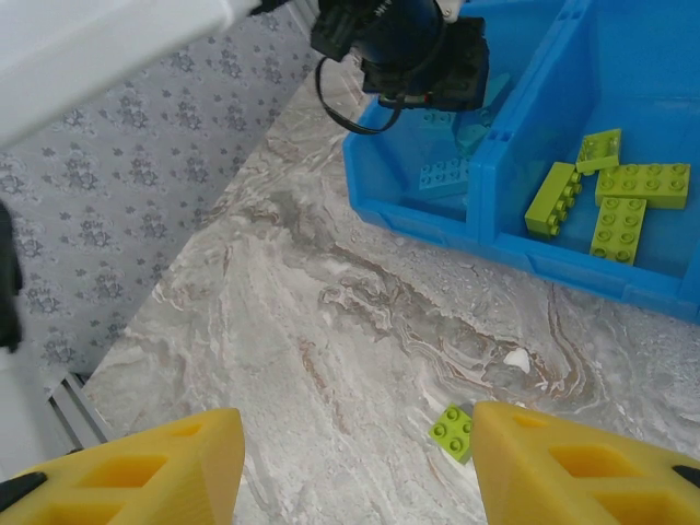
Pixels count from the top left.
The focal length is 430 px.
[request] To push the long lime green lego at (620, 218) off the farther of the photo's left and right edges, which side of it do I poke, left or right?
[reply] Right
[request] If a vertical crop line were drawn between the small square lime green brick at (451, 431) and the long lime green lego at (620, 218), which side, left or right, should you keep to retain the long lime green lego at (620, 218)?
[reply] Right
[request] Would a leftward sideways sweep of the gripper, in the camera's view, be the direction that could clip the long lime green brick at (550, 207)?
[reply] No
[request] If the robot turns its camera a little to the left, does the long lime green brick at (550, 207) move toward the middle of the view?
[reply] No
